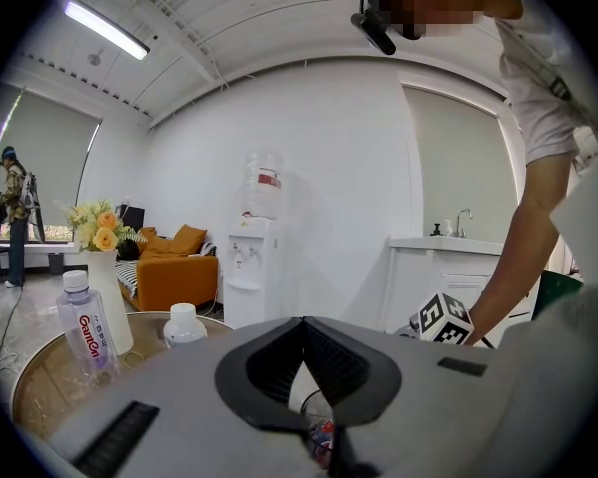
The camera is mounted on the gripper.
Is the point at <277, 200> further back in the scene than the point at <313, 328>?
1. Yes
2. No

1. Yes

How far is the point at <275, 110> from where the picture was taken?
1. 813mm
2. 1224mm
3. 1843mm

2. 1224mm

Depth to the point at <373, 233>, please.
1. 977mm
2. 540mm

1. 977mm

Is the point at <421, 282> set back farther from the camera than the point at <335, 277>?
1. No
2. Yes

1. No

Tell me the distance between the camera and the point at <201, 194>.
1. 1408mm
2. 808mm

1. 1408mm

